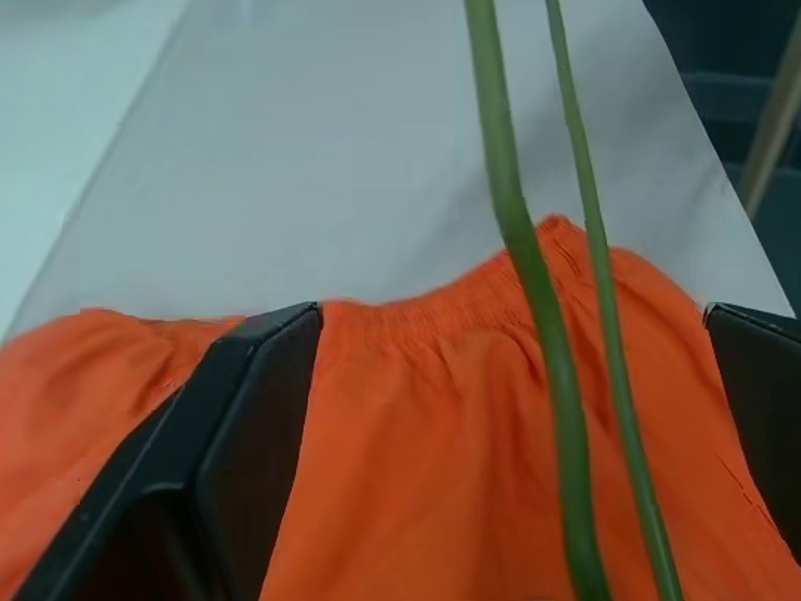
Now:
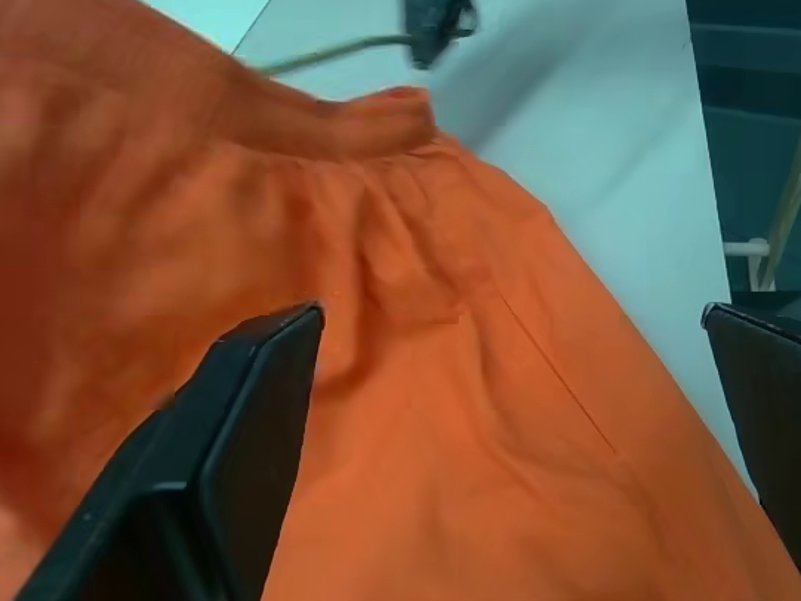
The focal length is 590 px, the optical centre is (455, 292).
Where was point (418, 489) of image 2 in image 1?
out of view
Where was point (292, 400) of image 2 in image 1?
on the gripper
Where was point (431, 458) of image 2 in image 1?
out of view
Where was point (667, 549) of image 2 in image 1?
out of view
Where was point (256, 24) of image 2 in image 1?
[122, 147]
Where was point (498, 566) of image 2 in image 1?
out of view
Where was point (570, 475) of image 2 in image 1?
out of view
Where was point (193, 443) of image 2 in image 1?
on the gripper
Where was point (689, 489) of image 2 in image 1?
out of view
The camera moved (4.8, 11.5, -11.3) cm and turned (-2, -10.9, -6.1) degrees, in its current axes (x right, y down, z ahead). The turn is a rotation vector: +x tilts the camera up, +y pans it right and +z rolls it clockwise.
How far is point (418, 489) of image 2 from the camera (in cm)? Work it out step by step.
In image 1: out of view, so can't triangulate
Estimated depth ~ 22.2 cm
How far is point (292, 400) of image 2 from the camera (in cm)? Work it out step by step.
In image 1: it moves with the camera, so can't triangulate
Estimated depth ~ 8.7 cm
